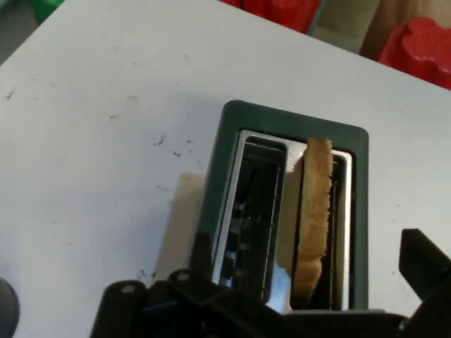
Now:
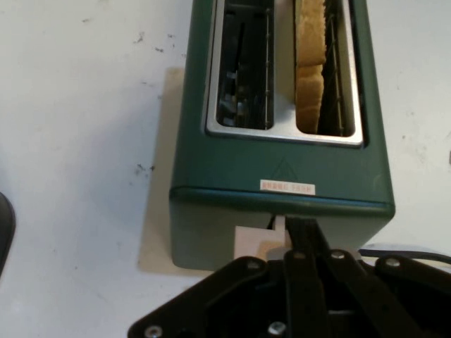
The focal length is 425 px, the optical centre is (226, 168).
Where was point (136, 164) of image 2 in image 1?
[139, 269]
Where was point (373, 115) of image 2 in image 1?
[361, 297]
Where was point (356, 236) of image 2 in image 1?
out of view
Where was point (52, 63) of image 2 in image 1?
[76, 157]
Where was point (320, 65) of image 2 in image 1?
[319, 256]
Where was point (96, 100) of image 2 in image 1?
[111, 199]
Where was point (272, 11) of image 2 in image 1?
[282, 173]
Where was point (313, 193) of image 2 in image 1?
out of view
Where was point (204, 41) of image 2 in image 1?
[218, 200]
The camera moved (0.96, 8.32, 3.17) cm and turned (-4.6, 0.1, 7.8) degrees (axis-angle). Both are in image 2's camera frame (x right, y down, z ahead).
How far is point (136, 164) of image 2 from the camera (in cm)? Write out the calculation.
Match in image 1: (139, 269)
Lens distortion: small
Without the rotation = (139, 269) rotated by (4.6, -0.1, -7.8) degrees = (152, 244)
Disparity in y = 244 - 164 = 80 px
Pixels from centre = 244 - 168 = 76 px
Depth = (focal length * move down - pixels from centre * move ahead) / disparity = (425 * 8.32 - 76 * 3.17) / 80 = (3536 - 240.92) / 80 = 3295.08 / 80 = 41.2 cm
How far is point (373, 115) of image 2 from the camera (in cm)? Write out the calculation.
Match in image 1: (361, 297)
Lens distortion: small
Without the rotation = (361, 297) rotated by (4.6, -0.1, -7.8) degrees = (371, 242)
Disparity in y = 242 - 115 = 127 px
Pixels from centre = 242 - 168 = 74 px
Depth = (focal length * move down - pixels from centre * move ahead) / disparity = (425 * 8.32 - 74 * 3.17) / 127 = (3536 - 234.58) / 127 = 3301.42 / 127 = 26.0 cm
